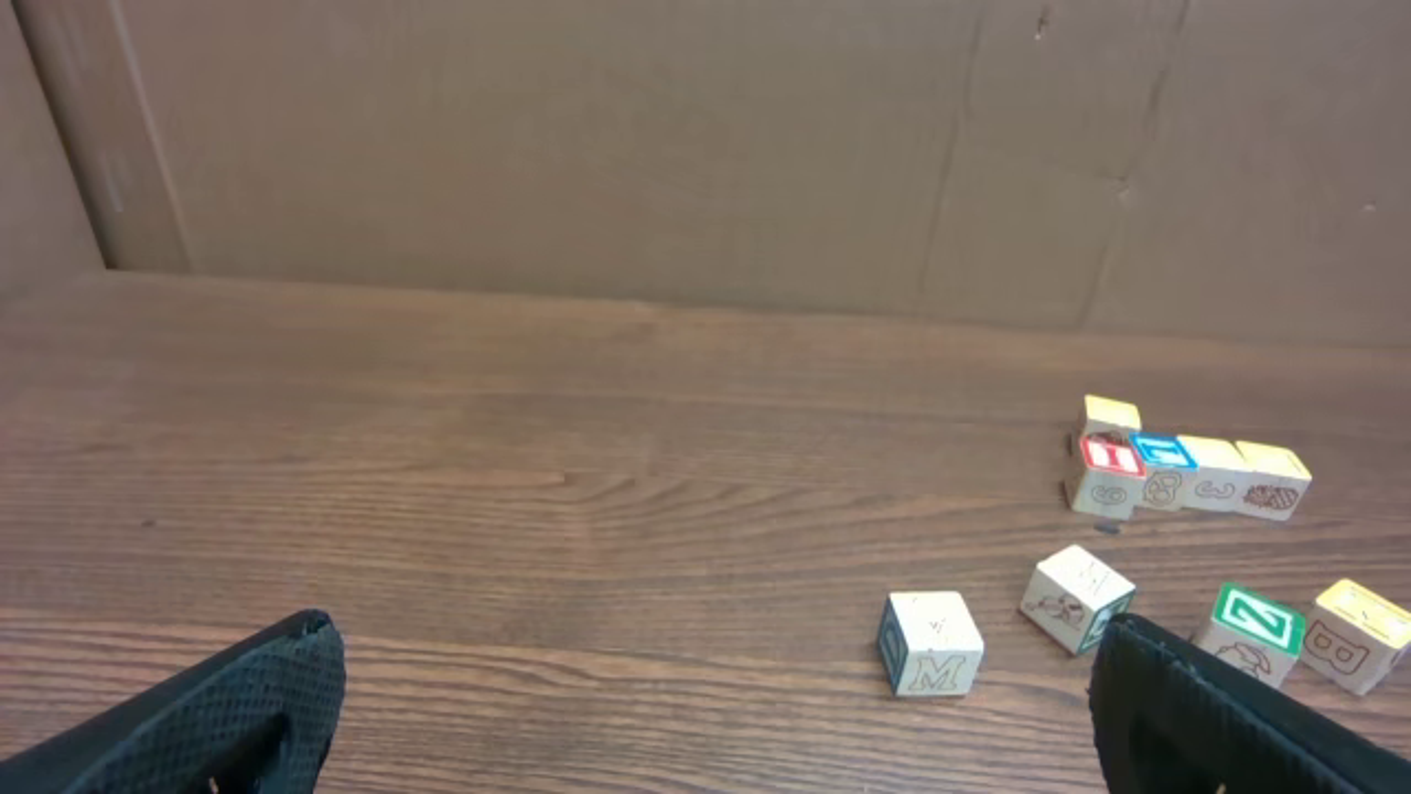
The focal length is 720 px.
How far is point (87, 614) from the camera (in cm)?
29.9
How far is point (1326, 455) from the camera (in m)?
0.461
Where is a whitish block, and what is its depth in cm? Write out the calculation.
Location: (929, 636)
Opposite edges: (878, 644), (982, 644)
Apparent span = 982 − 878 = 104 px
Actual span ≈ 4.2 cm
Depth = focal length × actual span / apparent span = 720 × 4.2 / 104 = 29.1 cm
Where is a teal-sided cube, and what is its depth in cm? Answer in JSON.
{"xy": [1251, 636], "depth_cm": 28.5}
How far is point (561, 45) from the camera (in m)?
0.529
